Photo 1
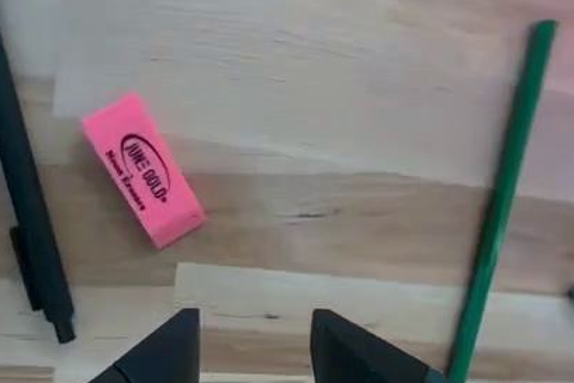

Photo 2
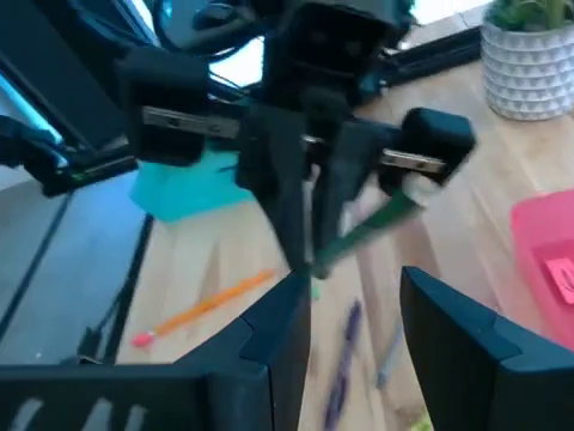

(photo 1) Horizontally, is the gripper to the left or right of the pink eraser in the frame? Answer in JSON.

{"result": "right"}

